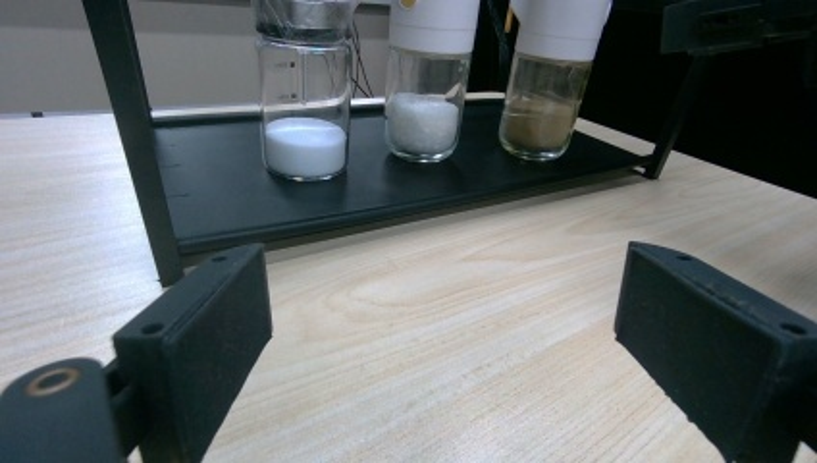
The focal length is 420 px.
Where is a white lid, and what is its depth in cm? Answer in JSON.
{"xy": [559, 24], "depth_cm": 28.9}
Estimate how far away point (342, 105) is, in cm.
26.4
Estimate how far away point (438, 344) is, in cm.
17.8
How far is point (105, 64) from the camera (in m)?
0.141
